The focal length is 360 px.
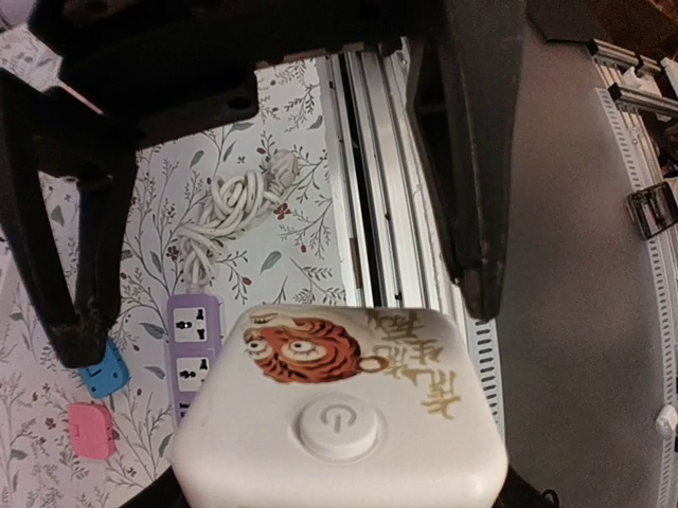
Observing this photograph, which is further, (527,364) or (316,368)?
(527,364)

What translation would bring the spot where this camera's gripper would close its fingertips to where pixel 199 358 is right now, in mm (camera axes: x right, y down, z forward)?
(-133, 55, 232)

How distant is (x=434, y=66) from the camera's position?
77 mm

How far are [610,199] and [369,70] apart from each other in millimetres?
416

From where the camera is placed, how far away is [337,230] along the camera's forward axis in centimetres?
39.7

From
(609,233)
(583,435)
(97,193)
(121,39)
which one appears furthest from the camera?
(609,233)

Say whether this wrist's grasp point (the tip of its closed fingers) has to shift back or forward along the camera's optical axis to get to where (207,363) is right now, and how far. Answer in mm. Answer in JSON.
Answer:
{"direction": "forward", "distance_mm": 232}

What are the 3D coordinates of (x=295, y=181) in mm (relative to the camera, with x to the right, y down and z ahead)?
(-47, -76, 404)

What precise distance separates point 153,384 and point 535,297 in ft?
1.506

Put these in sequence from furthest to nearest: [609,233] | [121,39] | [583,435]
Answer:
1. [609,233]
2. [583,435]
3. [121,39]

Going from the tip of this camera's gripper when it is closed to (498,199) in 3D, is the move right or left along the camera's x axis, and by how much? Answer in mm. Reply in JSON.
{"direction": "right", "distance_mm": 29}

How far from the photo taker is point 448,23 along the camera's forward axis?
52mm

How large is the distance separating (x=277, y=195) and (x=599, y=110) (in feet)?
1.862

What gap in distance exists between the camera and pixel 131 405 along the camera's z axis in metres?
0.332

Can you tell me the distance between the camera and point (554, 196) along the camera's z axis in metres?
0.435

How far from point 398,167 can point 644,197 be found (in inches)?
17.20

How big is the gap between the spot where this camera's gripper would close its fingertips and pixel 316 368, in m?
0.038

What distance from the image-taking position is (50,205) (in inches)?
14.59

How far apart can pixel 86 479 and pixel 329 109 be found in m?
0.556

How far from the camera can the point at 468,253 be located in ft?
0.214

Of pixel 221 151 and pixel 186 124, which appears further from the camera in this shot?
pixel 221 151

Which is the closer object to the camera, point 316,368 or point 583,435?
point 316,368

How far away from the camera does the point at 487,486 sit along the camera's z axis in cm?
4.5

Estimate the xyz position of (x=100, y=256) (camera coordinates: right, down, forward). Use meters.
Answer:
(-0.071, 0.002, 0.093)

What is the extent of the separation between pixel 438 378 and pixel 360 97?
1.421 ft

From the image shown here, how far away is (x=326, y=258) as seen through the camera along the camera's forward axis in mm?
389

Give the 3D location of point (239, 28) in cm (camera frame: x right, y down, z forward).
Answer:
(-2.4, -5.5, 7.7)
